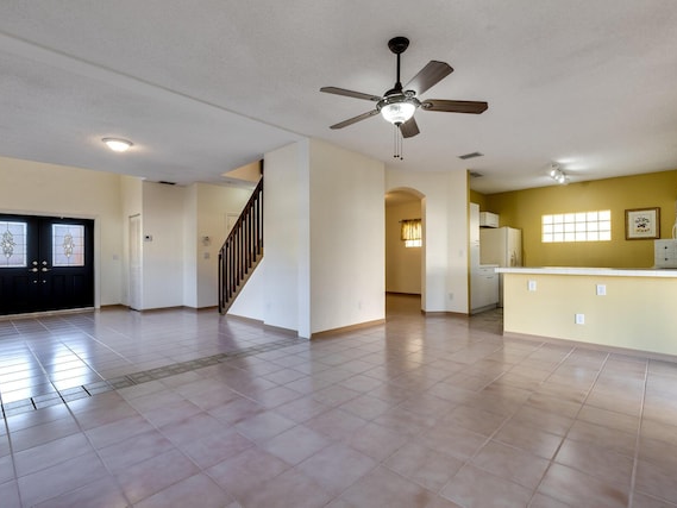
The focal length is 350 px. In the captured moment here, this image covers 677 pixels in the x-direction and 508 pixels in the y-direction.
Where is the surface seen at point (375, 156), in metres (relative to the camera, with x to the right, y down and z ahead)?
(0.62, -1.64, 5.92)

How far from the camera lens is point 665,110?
4.00 meters

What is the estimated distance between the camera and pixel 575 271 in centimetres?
456

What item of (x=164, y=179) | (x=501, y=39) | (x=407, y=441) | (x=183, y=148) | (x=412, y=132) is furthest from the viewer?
(x=164, y=179)

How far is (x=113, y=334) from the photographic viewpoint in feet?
18.0

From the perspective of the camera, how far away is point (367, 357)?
4.17m

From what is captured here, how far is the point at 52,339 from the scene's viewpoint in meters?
5.22

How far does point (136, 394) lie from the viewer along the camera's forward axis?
10.2 ft

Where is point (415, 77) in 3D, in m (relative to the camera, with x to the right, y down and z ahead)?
(0.54, -1.23, 2.45)

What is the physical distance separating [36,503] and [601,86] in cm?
525

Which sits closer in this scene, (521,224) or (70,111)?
(70,111)

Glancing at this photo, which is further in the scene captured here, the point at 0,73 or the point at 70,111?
the point at 70,111

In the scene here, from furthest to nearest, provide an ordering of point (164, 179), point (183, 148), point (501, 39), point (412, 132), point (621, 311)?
point (164, 179)
point (183, 148)
point (621, 311)
point (412, 132)
point (501, 39)

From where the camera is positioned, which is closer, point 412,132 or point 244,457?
point 244,457

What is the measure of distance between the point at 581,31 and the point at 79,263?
955cm

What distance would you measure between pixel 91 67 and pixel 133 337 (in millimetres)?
3749

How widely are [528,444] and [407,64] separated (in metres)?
3.01

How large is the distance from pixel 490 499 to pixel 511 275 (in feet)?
13.2

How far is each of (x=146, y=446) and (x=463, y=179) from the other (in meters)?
6.60

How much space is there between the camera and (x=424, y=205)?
24.0 feet

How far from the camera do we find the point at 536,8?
2.35 metres

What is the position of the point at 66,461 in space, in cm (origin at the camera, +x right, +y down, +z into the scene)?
(-162, 123, 211)

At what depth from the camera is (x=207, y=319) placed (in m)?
6.78
